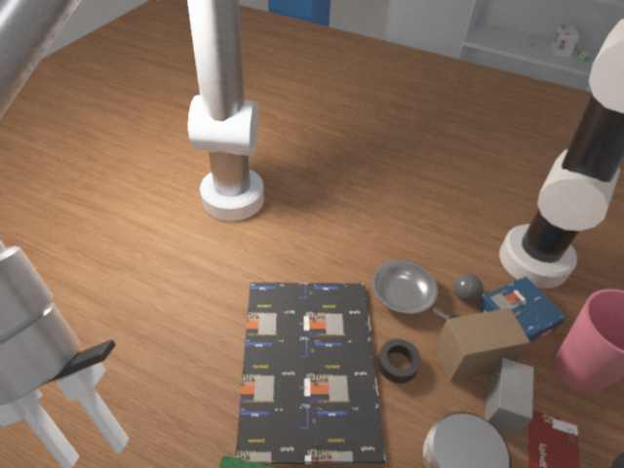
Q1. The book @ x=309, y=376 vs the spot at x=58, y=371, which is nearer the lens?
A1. spot at x=58, y=371

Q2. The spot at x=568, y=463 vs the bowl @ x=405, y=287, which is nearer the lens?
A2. spot at x=568, y=463

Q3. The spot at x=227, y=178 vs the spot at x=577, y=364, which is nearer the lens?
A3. spot at x=577, y=364

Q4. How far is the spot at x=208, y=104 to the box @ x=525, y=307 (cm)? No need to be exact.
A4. 49

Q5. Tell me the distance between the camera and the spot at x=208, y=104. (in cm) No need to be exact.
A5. 62

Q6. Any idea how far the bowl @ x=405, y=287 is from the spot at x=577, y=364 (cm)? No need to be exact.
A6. 22

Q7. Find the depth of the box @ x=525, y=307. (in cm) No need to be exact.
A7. 62

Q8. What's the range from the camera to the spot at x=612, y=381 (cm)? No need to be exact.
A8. 54

